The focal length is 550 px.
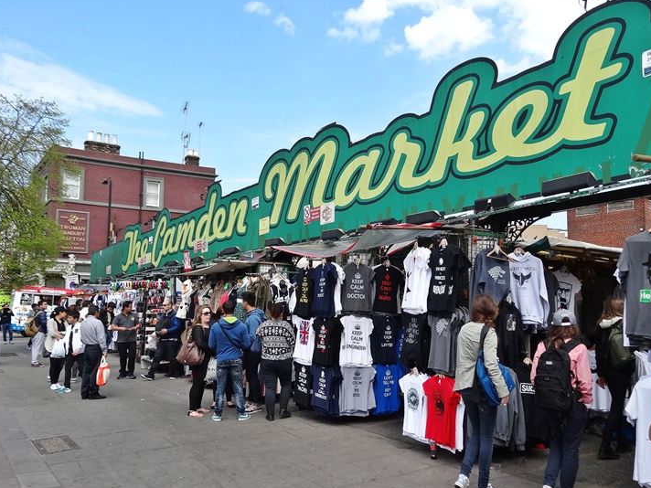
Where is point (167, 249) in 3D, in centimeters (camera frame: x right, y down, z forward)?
(-607, 23, 2125)

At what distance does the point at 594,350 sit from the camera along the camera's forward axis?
732 cm

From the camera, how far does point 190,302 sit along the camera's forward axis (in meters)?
13.6

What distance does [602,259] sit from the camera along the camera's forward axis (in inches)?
318

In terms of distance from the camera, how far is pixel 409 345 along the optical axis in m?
7.14

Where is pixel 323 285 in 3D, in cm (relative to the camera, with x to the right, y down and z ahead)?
(-3, 62, 827)

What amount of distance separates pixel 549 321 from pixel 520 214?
1.56 meters

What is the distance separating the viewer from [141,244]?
2469 centimetres

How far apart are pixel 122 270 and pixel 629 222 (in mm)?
22866

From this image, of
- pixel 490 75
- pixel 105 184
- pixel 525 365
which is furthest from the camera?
pixel 105 184

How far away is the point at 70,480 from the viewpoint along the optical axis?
580 centimetres

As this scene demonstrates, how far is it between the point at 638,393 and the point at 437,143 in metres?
5.21

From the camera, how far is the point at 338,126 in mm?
11591

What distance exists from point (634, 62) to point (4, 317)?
79.9 ft

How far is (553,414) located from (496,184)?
3.78 metres

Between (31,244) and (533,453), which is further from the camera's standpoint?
(31,244)

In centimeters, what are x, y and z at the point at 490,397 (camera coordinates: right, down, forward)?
(156, 146, 522)

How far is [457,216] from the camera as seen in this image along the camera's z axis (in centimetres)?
824

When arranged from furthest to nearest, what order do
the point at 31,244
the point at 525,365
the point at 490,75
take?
the point at 31,244, the point at 490,75, the point at 525,365

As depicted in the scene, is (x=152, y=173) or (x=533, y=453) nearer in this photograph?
(x=533, y=453)

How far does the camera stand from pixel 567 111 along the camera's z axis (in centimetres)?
712

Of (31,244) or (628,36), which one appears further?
(31,244)

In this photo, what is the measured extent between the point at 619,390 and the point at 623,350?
0.57 m
